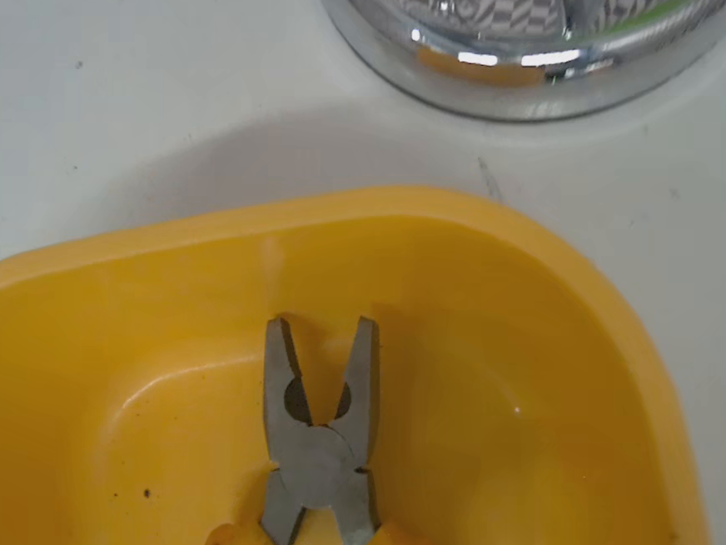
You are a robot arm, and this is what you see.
Prompt: Could you estimate how far the spot at (123, 23) is from the camera? [cm] Return JSON.
Response: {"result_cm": 20.8}

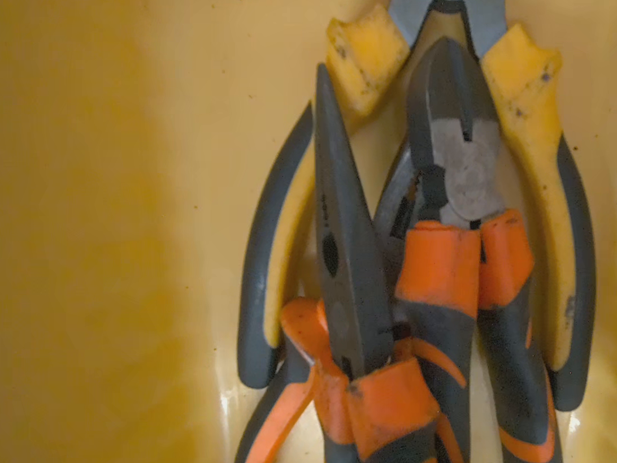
Prompt: Could you estimate how far the spot at (249, 172) is from the camera? [cm] Return JSON.
Response: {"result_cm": 12.7}

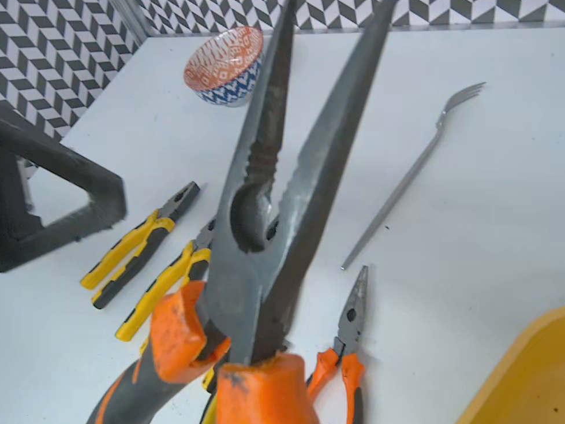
Prompt: Could you estimate how far the spot at (73, 23) is from the camera? [cm] Return JSON.
Response: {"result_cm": 69.0}

